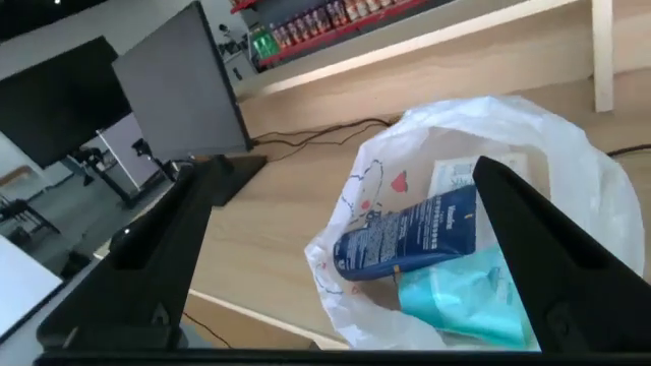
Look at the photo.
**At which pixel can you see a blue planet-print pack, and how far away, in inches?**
I can't tell, because I don't see any blue planet-print pack.

**Where along the depth axis is pixel (275,242), counting from the camera (inches)?**
The depth is 23.5 in.

**Give a pixel on a blue pack, and its distance along the optical axis in inches.**
(408,239), 12.1 in

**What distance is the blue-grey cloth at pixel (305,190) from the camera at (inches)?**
There isn't a blue-grey cloth in this view.

